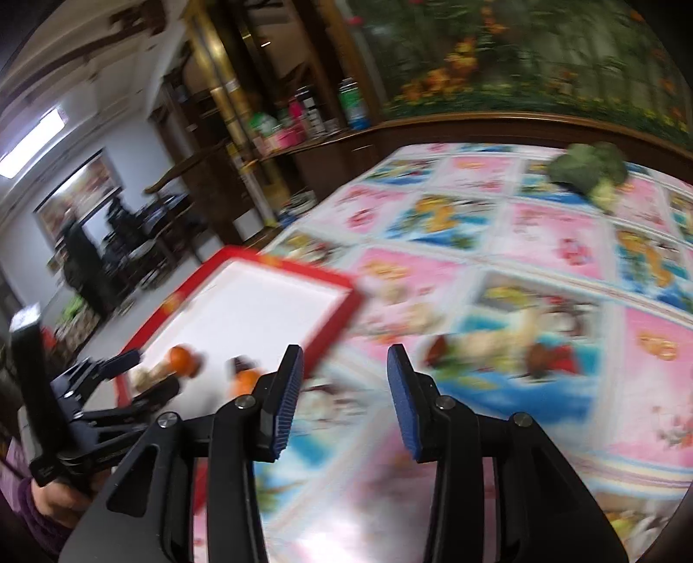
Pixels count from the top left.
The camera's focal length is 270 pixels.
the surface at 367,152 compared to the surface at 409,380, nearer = the surface at 409,380
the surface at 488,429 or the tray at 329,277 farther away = the tray at 329,277
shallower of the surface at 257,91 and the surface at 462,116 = the surface at 462,116
